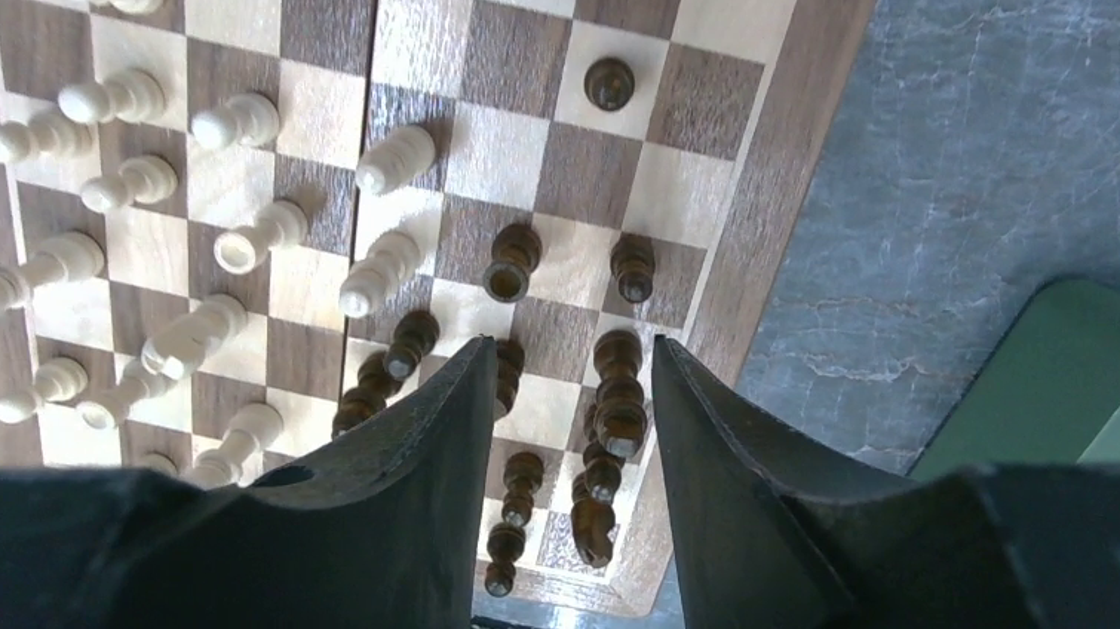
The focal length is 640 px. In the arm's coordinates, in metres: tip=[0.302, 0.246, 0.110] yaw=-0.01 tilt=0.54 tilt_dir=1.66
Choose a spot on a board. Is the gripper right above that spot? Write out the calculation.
Board: pixel (485, 12)
Where the gripper would land: (586, 256)
Offset right in the image ≈ -0.030 m
Offset up in the image ≈ 0.077 m
Image right, in the arm's axes = (cos(yaw), sin(yaw)) = (cos(-0.01), sin(-0.01)) = (1.000, -0.010)
Image up, in the arm's axes = (-sin(yaw), cos(yaw)) = (0.010, 1.000)
Move = offset right × image right + offset up × image up = -0.030 × (1.000, -0.010) + 0.077 × (0.010, 1.000) = (-0.029, 0.077) m
New position = tip + move = (0.302, 0.246) + (-0.029, 0.077) = (0.273, 0.323) m
Length of the move = √((-0.029)² + 0.077²) = 0.082 m
Lined up (within 0.02 m)? 0.082 ≥ 0.02, so no
